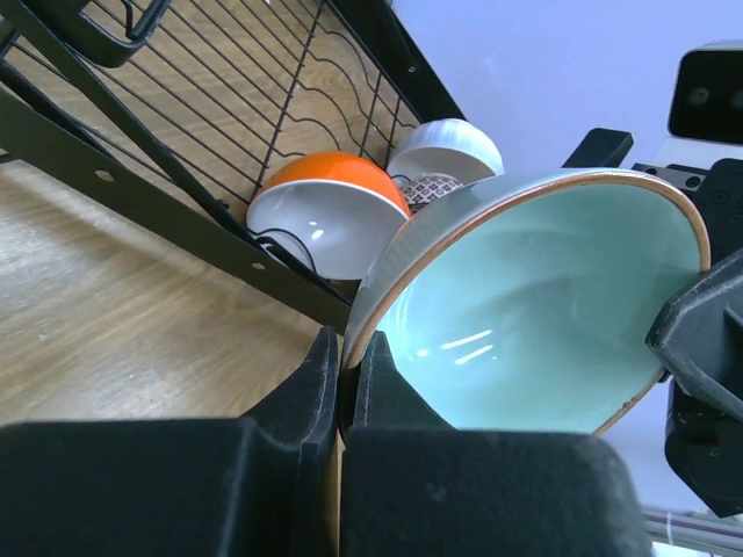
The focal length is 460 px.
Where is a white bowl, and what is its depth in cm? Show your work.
Pixel: (447, 142)
Edge pixels: (396, 148), (498, 152)
Span in the image = sqrt((498 - 396)^2 + (152 - 148)^2) = 102 px
Real span ≈ 9.6 cm
Distance from the camera = focal length * real span / span in the image = 460 * 9.6 / 102 = 43.3 cm
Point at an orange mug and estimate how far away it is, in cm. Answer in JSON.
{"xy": [331, 203], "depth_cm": 30.4}
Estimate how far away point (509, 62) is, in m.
0.549
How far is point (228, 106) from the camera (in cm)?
34.1
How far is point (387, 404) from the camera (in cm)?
8.6
